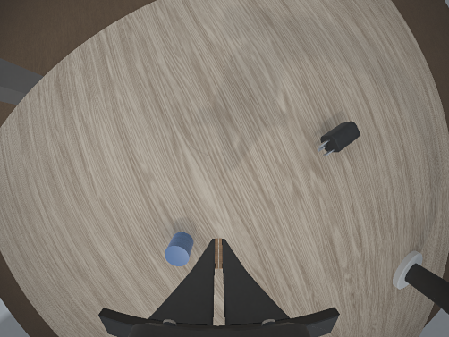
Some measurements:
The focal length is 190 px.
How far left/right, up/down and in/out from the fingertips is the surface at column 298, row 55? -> 10.6 cm right / 19.4 cm up / 8.4 cm forward
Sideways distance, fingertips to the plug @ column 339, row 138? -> 13.4 cm right
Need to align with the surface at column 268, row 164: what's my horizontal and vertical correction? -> 5.9 cm right / 5.3 cm up
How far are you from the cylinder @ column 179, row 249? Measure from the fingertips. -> 7.2 cm
